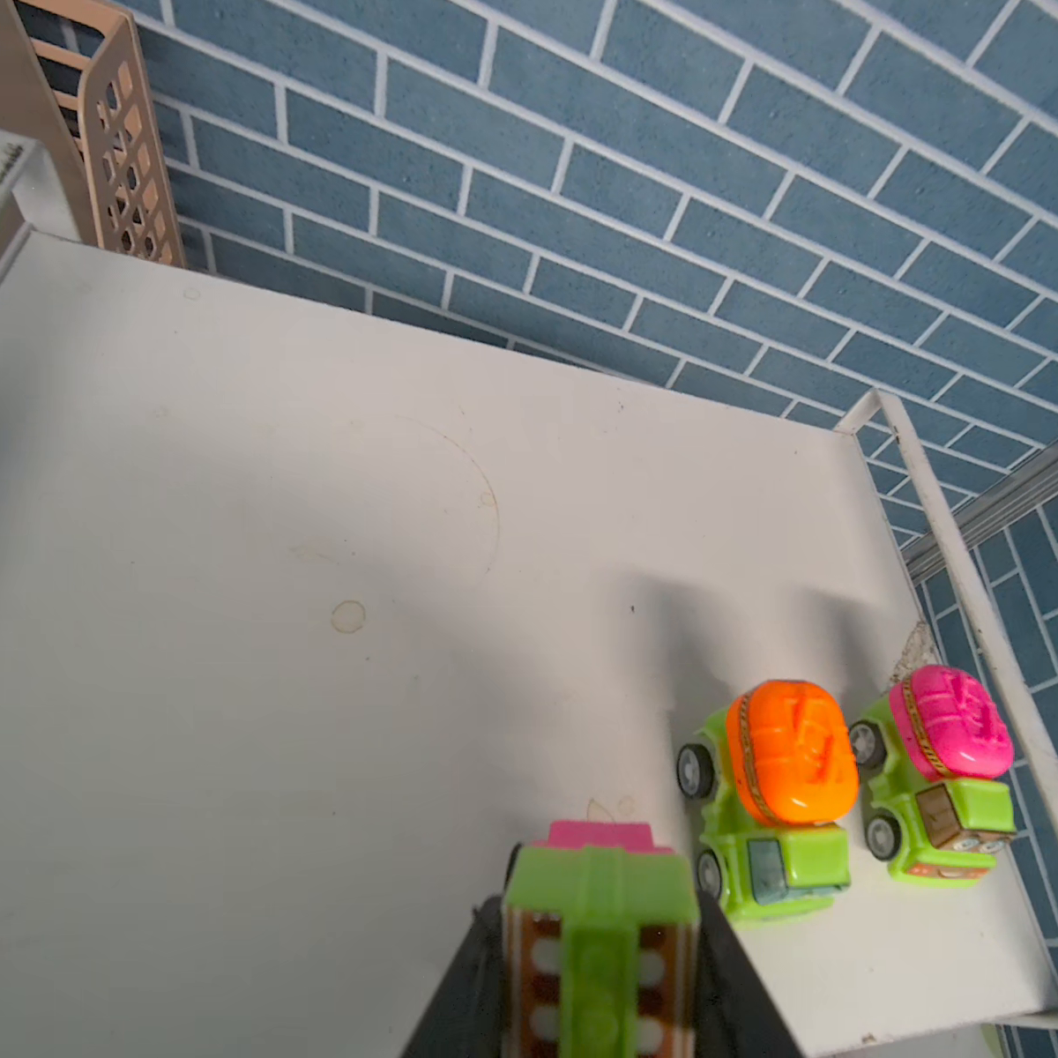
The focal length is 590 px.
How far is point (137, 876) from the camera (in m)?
0.11
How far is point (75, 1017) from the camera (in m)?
0.10
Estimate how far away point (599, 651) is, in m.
0.17
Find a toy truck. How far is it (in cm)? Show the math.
Location: (768, 765)
Opposite edges: (702, 813), (858, 783)
Size in pixels = sqrt((858 - 702)^2 + (813 - 783)^2) = 159 px
Actual size ≈ 3.7 cm
Distance from the camera = focal length * actual size / size in pixels = 590 * 3.7 / 159 = 13.7 cm
